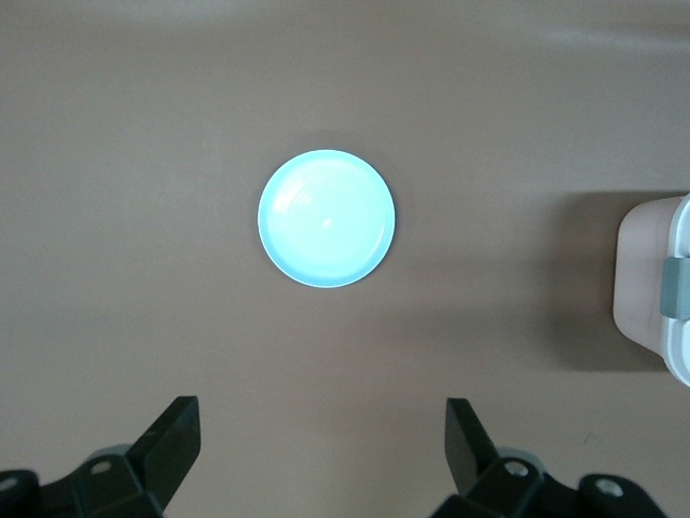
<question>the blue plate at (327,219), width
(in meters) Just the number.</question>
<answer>0.187</answer>
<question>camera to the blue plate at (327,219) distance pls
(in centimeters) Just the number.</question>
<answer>57.9</answer>
